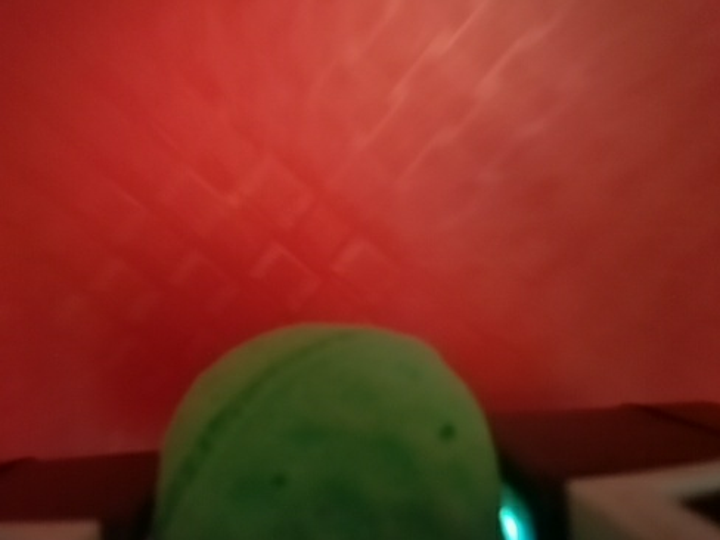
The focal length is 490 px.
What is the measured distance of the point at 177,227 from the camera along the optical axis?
0.066 m

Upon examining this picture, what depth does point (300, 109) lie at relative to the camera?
6.4cm

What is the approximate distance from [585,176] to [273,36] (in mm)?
46

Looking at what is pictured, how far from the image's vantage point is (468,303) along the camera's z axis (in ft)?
0.230

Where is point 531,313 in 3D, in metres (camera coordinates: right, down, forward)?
(0.025, 0.006, 0.071)

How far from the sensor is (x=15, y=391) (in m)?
0.069

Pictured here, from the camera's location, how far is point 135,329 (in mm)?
68

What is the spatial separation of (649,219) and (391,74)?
0.135 ft

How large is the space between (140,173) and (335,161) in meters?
0.027

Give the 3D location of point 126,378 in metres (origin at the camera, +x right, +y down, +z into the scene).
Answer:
(-0.035, 0.016, 0.069)

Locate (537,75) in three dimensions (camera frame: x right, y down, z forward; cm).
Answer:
(2.3, -2.6, 6.5)

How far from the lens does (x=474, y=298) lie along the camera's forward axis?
0.070m

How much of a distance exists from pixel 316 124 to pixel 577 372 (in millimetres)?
52

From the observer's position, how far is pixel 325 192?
6.6cm

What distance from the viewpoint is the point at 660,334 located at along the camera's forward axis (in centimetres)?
7.2

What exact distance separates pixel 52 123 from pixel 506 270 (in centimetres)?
6.6

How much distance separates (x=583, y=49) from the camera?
6.5 cm

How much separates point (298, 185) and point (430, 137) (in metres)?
0.019
